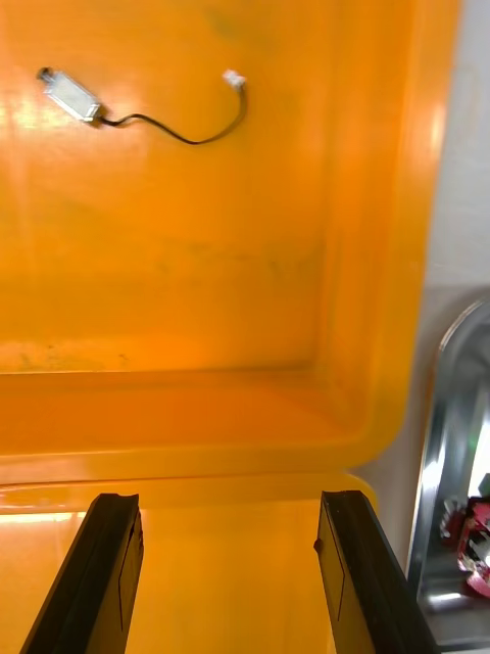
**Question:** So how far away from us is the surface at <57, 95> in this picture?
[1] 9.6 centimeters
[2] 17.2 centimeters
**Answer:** 2

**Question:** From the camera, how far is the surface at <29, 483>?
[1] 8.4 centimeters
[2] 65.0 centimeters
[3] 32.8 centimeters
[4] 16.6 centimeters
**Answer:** 4

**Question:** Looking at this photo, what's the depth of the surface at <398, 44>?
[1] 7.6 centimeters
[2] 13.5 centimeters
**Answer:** 2

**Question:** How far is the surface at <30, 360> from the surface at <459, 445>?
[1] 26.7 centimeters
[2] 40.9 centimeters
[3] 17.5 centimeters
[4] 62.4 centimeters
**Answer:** 1

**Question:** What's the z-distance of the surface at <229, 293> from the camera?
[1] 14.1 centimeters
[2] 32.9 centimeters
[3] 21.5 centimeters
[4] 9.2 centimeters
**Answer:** 3

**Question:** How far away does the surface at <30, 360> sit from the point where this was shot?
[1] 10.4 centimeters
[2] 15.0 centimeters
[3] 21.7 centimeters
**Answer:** 3

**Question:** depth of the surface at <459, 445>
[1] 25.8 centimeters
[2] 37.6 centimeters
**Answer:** 1

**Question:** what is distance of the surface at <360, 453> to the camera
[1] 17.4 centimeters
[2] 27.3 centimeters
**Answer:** 1

